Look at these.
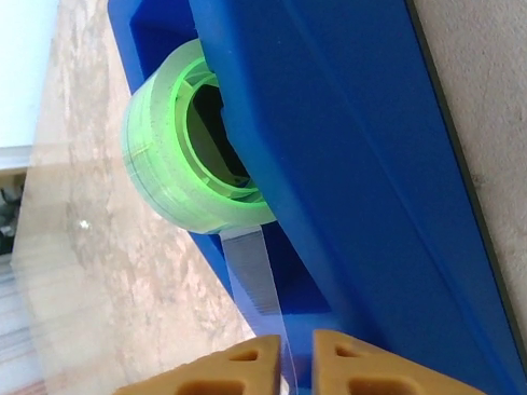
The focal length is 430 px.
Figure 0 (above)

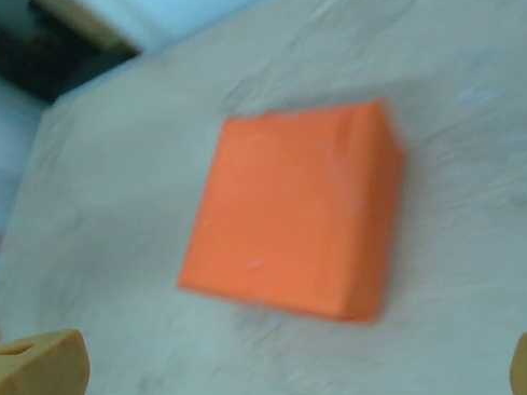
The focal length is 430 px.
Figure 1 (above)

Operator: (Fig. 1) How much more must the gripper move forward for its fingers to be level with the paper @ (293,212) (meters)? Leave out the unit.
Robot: 0.195
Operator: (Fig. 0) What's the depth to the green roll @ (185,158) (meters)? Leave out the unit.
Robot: 0.086
